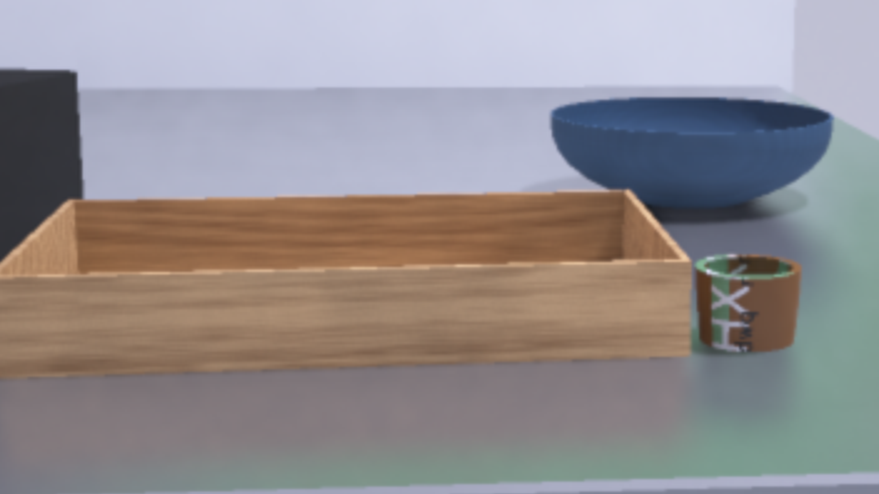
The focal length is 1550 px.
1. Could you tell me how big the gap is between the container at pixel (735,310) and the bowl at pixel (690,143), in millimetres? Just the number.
165
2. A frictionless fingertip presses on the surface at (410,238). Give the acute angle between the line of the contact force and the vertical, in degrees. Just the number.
90
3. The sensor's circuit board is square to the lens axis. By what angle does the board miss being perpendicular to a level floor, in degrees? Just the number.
12
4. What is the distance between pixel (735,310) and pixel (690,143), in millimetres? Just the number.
198
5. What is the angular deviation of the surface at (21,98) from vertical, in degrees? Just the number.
0
